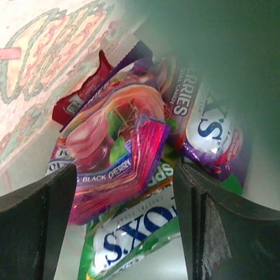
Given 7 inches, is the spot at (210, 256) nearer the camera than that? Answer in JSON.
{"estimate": true}

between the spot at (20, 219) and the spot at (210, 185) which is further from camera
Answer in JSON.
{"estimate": "spot at (210, 185)"}

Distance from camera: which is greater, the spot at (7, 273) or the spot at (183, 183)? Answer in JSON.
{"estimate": "spot at (183, 183)"}

